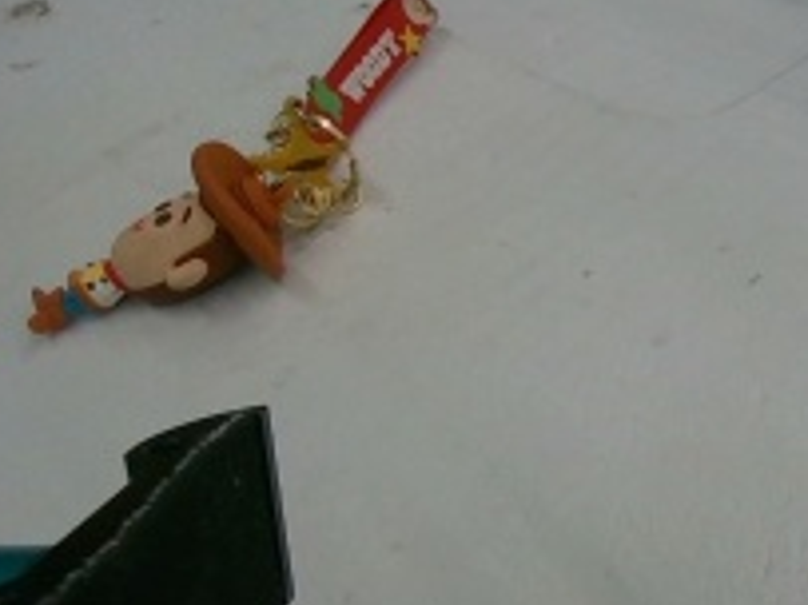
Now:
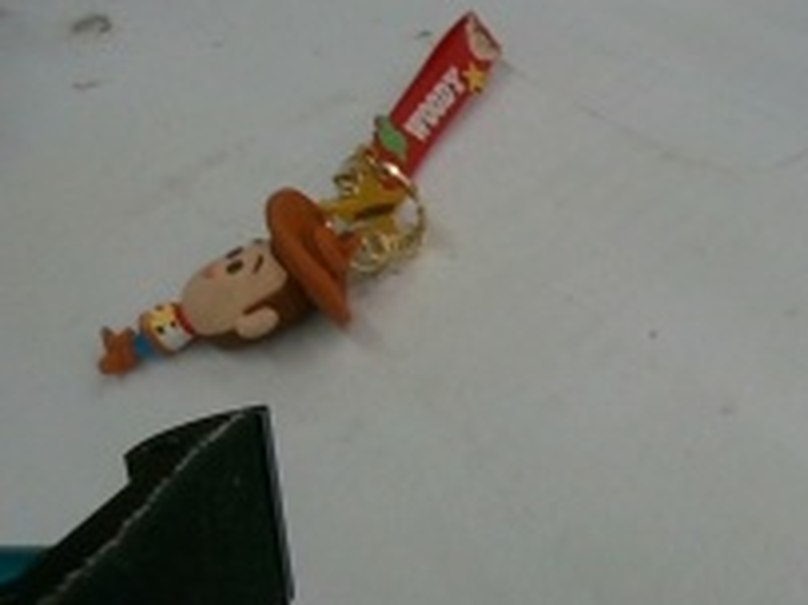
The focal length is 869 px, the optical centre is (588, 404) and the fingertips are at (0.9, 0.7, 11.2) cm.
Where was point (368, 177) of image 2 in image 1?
[298, 129]
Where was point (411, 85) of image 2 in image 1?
[347, 49]
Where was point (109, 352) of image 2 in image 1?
[39, 311]
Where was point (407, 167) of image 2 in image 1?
[342, 126]
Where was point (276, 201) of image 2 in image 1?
[202, 153]
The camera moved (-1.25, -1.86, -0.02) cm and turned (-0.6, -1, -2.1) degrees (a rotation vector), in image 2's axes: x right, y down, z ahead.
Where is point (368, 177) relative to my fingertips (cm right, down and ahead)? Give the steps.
Match in image 1: (298, 129)
Lens distortion: small
With the camera's turn undone = (298, 129) rotated by (0.6, 1, 2.1) degrees = (324, 110)
Disparity in y = 110 - 177 = -67 px
Pixels from centre = 110 - 404 = -294 px
Depth = (focal length * move down - pixels from centre * move ahead) / disparity = (869 * (-1.86) - (-294) * (-0.02)) / (-67) = (-1616.34 - 5.88) / (-67) = -1622.22 / (-67) = 24.2 cm
Right of the camera = (x - centre x) * depth / focal length = (368 - 588) * 24.2 / 869 = -6.1 cm
Down from the camera = (y - centre y) * depth / focal length = (177 - 404) * 24.2 / 869 = -6.3 cm
Offset = (right, down, depth) - fingertips = (-6.1, -6.3, 24.2) - (0.9, 0.7, 11.2) = (-7.0, -7.0, 13.0) cm
Between the fingers? no
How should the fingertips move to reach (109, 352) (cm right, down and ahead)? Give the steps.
Match in image 1: (39, 311)
Lens distortion: small
With the camera's turn undone = (39, 311) rotated by (0.6, 1, 2.1) degrees = (63, 283)
Disparity in y = 283 - 352 = -69 px
Pixels from centre = 283 - 404 = -121 px
Depth = (focal length * move down - pixels from centre * move ahead) / disparity = (869 * (-1.86) - (-121) * (-0.02)) / (-69) = (-1616.34 - 2.42) / (-69) = -1618.76 / (-69) = 23.5 cm
Right of the camera = (x - centre x) * depth / focal length = (109 - 588) * 23.5 / 869 = -13.0 cm
Down from the camera = (y - centre y) * depth / focal length = (352 - 404) * 23.5 / 869 = -1.4 cm
Offset = (right, down, depth) - fingertips = (-13.0, -1.4, 23.5) - (0.9, 0.7, 11.2) = (-13.9, -2.1, 12.3) cm
Between the fingers? no
